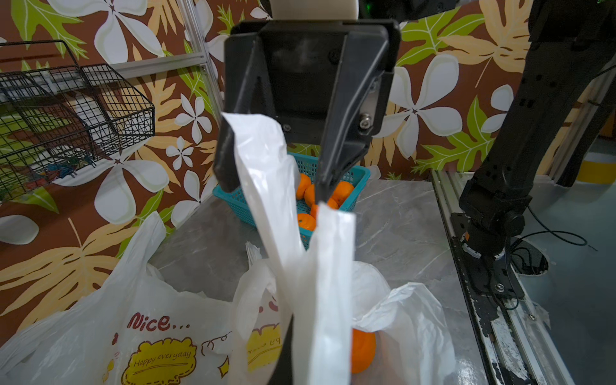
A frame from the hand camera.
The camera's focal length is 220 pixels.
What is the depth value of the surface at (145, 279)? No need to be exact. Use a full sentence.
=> Looking through the camera, the surface at (145, 279) is about 40 cm away.
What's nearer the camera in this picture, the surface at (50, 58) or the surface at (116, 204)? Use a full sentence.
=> Checking the surface at (50, 58) against the surface at (116, 204), the one with less depth is the surface at (50, 58).
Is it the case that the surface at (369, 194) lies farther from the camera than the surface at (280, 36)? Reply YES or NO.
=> YES
